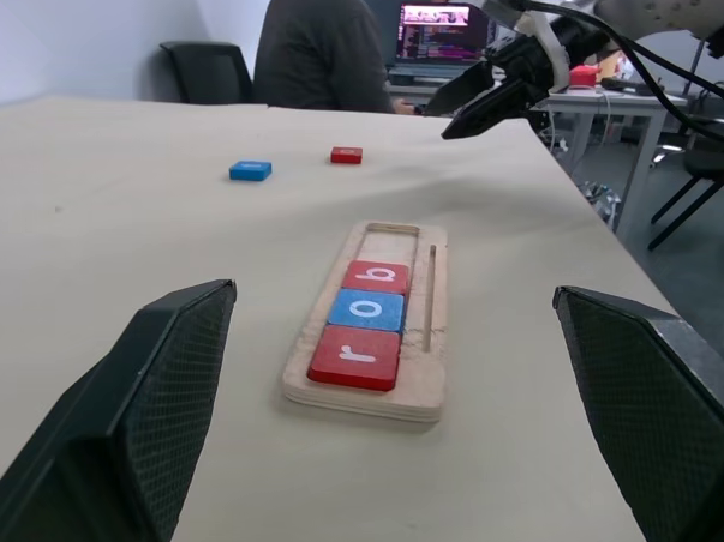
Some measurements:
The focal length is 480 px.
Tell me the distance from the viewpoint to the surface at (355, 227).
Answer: The estimated depth of the surface at (355, 227) from the camera is 30.0 centimeters.
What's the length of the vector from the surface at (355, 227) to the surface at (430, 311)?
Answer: From the surface at (355, 227) to the surface at (430, 311) it is 10.6 centimeters.
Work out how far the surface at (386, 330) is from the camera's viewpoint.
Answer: Relative to the camera, the surface at (386, 330) sits at a depth of 18.8 centimeters.
